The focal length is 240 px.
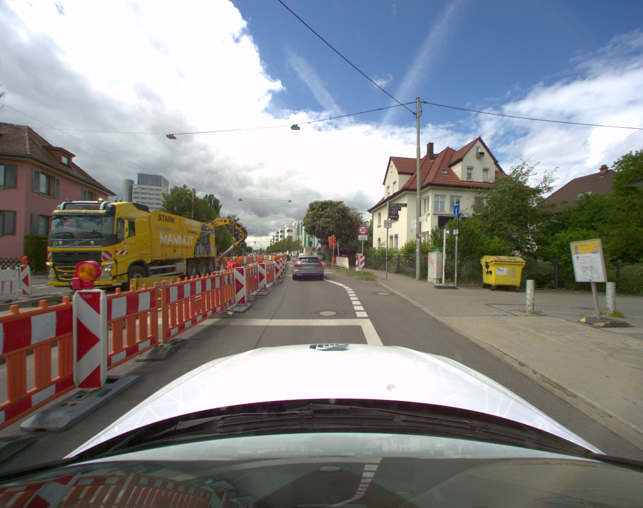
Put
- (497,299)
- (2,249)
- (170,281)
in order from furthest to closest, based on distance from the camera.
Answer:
1. (2,249)
2. (497,299)
3. (170,281)

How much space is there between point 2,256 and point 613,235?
39987mm

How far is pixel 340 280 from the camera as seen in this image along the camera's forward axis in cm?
1345

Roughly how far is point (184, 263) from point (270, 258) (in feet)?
136

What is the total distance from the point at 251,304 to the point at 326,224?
1739 cm

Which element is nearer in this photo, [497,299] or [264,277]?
[497,299]

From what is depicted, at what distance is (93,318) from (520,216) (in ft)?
57.9

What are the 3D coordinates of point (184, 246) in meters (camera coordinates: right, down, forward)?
(-8.28, -0.35, 14.05)

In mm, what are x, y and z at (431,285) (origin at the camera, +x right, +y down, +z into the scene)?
(4872, 1479, 11073)

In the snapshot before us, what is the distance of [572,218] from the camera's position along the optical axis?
21.1m

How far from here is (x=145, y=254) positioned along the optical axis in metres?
10.9

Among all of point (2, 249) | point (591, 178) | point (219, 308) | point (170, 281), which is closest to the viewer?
point (170, 281)

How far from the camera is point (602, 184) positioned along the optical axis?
26.9m

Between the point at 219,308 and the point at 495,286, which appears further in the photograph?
the point at 495,286

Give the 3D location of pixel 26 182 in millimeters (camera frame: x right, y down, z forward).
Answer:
(-18946, -4378, 15227)

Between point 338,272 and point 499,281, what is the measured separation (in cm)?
1040

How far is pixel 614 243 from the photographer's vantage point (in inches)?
627

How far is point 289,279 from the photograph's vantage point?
1453cm

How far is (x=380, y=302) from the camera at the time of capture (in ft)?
24.3

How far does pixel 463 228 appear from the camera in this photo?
1131 cm

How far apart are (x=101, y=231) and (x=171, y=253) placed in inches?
149

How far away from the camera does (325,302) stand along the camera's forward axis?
24.7ft

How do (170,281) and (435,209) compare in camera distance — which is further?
(435,209)
